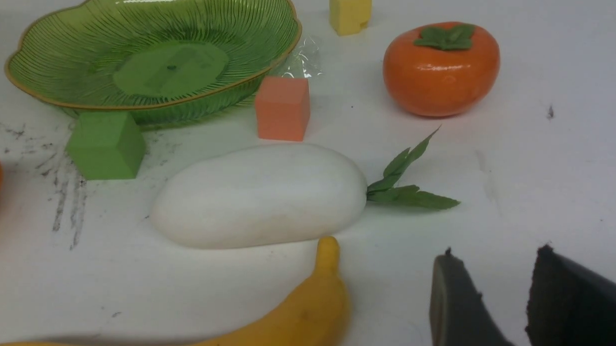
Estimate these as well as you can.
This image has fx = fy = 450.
Find the distance between the radish at 261,195 and the camera. Give it in centimeters.
=> 26.0
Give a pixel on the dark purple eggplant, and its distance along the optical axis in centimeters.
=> dark purple eggplant not visible
How far apart, point to point, are pixel 356,59 and pixel 109,52? Give it in centimeters.
=> 24.1
At which pixel can you see the banana, and how far away, in centimeters?
=> 291,320, 21.7 cm
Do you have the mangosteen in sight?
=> no
distance from pixel 144,43 to the persimmon at 441,67? Give it in centimeters.
=> 30.5
